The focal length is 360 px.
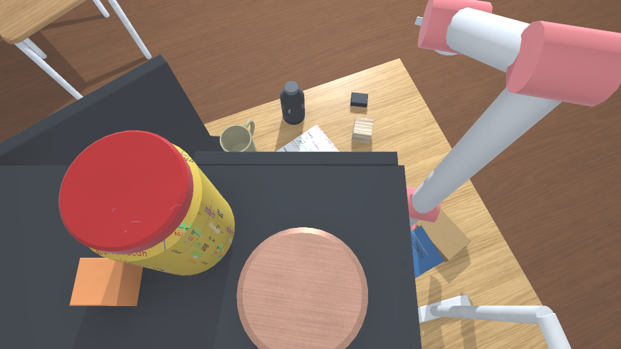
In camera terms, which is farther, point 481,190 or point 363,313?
point 481,190

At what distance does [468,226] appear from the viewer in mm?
836

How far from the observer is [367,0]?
1965 mm

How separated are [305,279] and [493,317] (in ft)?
1.371

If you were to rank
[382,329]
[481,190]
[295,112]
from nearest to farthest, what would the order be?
[382,329]
[295,112]
[481,190]

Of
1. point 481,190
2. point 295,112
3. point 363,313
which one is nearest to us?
point 363,313

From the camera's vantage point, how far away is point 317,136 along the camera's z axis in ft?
2.968

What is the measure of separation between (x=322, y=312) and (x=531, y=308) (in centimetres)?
34.3

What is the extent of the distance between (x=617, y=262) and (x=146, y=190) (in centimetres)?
189.8

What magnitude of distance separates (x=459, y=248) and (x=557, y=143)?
1.238 meters

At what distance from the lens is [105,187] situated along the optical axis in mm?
202

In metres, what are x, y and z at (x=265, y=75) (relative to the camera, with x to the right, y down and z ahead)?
(-0.224, -0.498, 1.800)

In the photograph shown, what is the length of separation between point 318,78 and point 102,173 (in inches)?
65.54

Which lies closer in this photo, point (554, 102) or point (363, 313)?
point (363, 313)

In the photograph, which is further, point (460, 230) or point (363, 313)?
point (460, 230)

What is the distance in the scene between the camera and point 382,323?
295 millimetres

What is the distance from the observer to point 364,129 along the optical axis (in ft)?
2.868

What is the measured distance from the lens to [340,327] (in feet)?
0.631

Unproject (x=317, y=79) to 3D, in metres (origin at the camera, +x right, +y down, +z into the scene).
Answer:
(0.036, -0.471, 1.789)

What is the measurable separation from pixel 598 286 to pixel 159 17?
2.406 meters

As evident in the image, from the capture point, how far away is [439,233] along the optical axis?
2.626 ft

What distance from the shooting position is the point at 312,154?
34.7 centimetres

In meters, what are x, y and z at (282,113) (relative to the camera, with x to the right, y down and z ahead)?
(-0.071, -0.156, 0.913)
